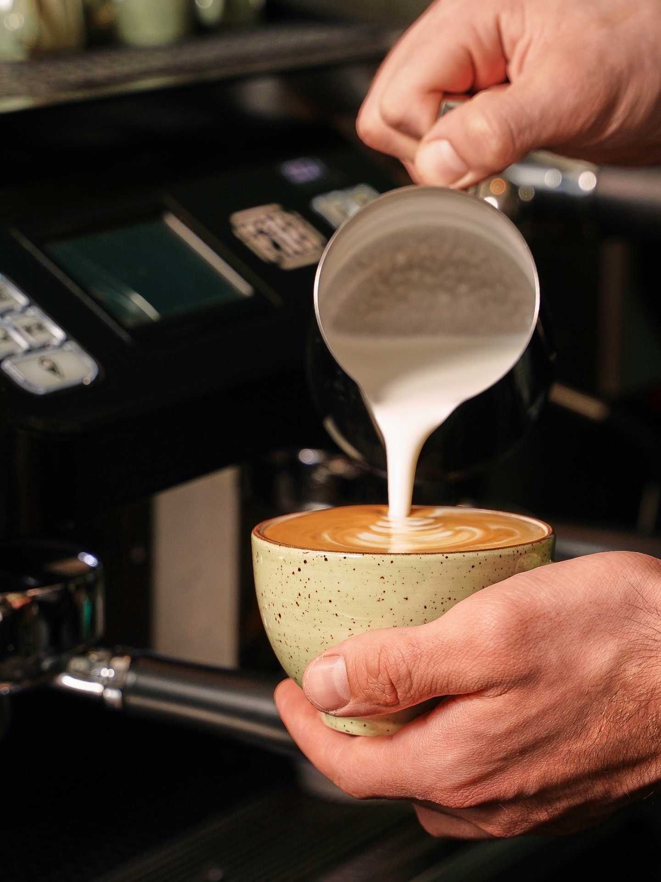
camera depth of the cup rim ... 58 cm
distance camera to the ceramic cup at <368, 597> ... 58 cm
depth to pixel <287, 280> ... 75 cm
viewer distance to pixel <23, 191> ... 73 cm
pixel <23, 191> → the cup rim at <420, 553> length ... 26 cm
